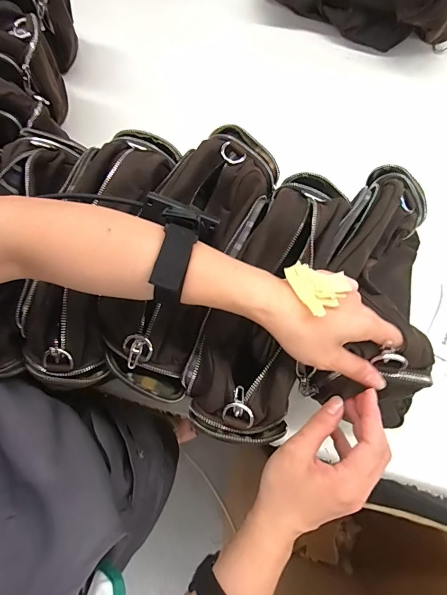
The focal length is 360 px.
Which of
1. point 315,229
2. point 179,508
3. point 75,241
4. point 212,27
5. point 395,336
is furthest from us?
point 179,508

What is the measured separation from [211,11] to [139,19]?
11.9 cm

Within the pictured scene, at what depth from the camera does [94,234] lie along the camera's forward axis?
0.788ft

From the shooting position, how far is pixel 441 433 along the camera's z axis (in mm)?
468

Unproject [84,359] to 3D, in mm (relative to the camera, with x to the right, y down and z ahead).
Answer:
(-136, 59, 344)

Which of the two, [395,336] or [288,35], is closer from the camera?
[395,336]

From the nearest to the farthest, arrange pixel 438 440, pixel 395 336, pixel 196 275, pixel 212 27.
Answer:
pixel 196 275 → pixel 395 336 → pixel 438 440 → pixel 212 27

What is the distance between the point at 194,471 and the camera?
1.128m

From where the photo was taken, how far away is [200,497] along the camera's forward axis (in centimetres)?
108.9

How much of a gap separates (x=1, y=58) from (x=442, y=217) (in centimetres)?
63.1

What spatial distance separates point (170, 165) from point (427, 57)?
0.514m

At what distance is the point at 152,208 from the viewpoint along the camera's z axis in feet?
0.997

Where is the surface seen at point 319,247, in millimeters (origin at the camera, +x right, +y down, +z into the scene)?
(89, -49, 343)

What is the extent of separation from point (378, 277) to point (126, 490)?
387 millimetres

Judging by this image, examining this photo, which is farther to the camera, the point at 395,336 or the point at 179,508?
the point at 179,508

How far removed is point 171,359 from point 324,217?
0.201 meters

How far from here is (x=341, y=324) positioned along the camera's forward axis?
11.25 inches

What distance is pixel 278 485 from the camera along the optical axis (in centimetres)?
30.5

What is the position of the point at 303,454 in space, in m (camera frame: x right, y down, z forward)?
(0.064, 0.126, 0.307)

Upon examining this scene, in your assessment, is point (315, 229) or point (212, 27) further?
point (212, 27)

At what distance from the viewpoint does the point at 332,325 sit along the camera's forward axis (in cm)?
28.5

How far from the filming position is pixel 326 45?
57.8cm

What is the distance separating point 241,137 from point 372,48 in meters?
0.350
